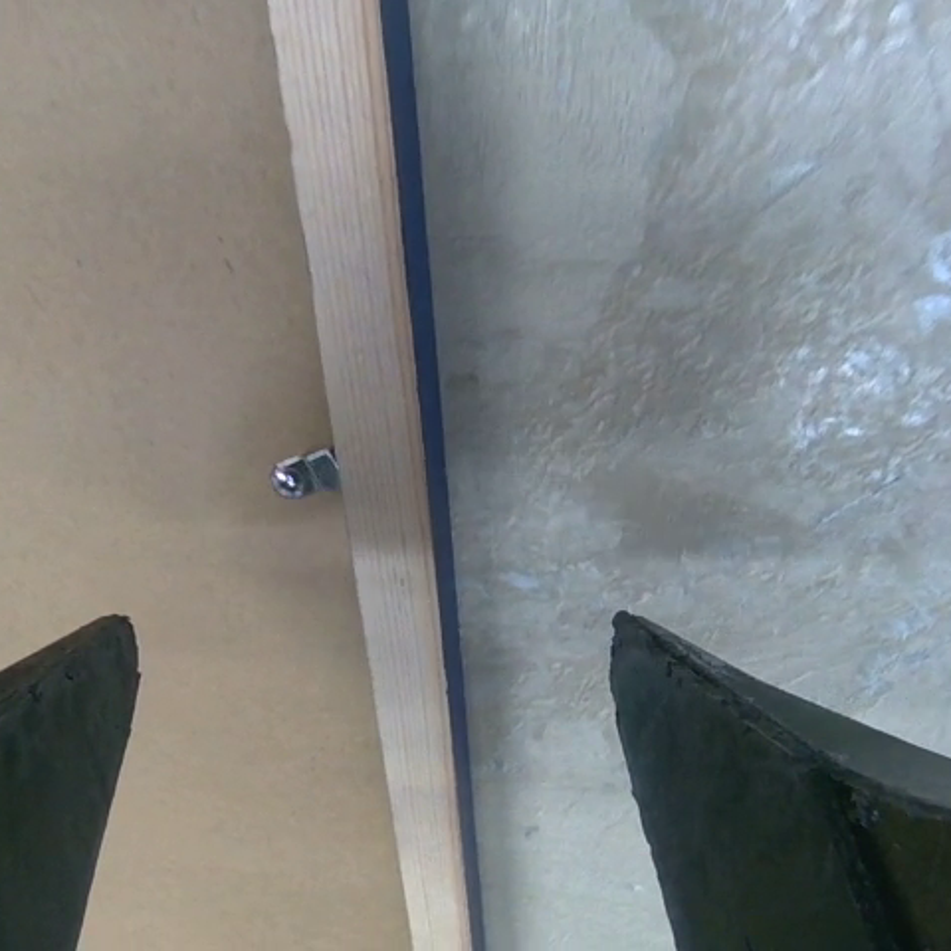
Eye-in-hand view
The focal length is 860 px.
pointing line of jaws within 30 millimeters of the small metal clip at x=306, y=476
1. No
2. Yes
2.
